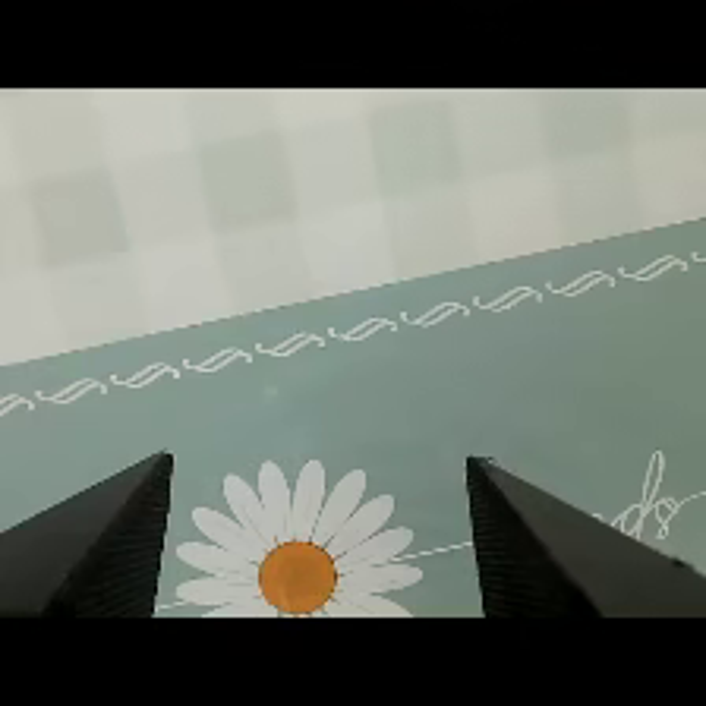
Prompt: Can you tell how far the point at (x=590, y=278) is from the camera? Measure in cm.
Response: 36 centimetres.

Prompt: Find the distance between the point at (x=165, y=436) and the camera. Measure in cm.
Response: 36 centimetres.

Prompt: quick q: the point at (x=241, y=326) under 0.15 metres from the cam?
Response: No.

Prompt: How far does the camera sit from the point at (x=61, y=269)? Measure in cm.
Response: 35 centimetres.

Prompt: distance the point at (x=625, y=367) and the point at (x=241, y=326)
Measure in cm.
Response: 18 centimetres.

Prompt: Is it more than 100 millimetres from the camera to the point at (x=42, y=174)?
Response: Yes.

